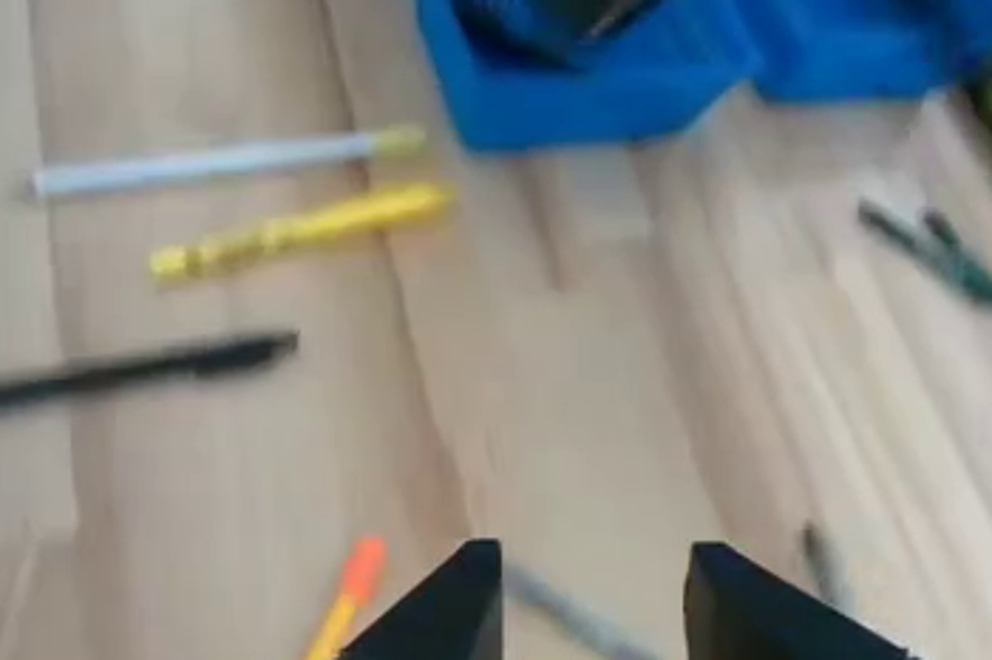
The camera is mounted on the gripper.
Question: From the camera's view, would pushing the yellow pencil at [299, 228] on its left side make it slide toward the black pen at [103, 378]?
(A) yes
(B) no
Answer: (B)

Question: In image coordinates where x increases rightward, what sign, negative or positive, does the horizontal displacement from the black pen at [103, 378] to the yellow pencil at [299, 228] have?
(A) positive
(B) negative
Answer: (A)

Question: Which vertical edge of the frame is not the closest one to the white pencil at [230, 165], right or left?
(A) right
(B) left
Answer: (A)

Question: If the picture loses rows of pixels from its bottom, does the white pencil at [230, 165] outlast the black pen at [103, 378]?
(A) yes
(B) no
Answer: (A)

